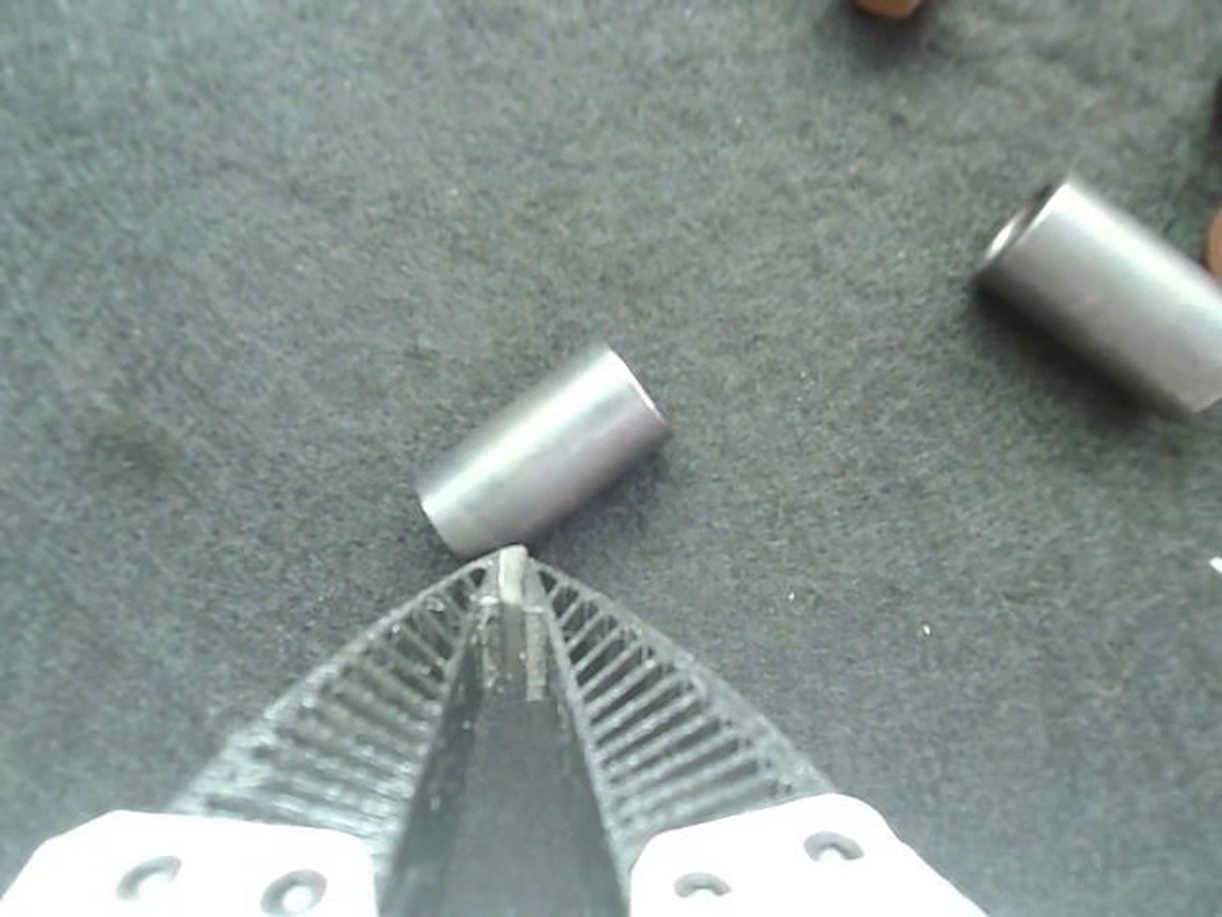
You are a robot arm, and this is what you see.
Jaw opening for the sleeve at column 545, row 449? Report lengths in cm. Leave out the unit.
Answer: 2.0
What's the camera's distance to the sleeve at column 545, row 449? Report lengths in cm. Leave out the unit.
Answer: 14.0
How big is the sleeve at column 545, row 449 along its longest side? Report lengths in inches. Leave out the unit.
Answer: 1.6
